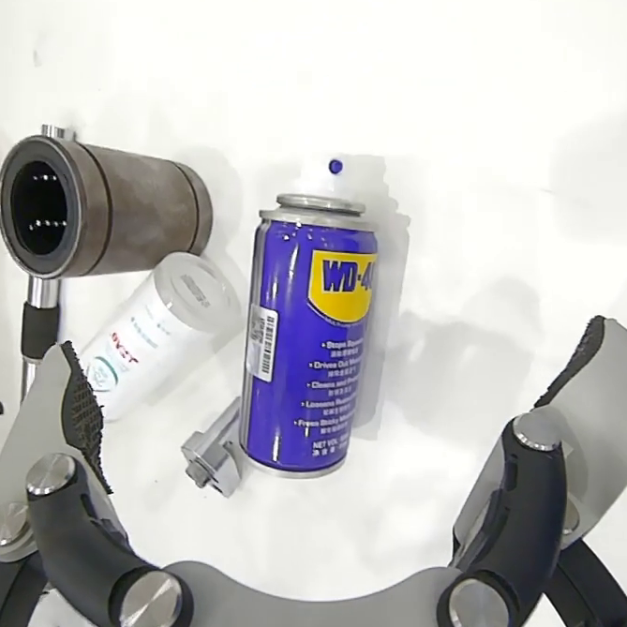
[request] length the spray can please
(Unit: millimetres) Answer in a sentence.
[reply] The span of the spray can along its longest direction is 101 mm.
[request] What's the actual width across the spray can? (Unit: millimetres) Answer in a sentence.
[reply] The spray can is roughly 42 mm across.
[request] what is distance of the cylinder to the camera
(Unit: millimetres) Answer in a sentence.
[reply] The scene depth at the cylinder is 158 mm.
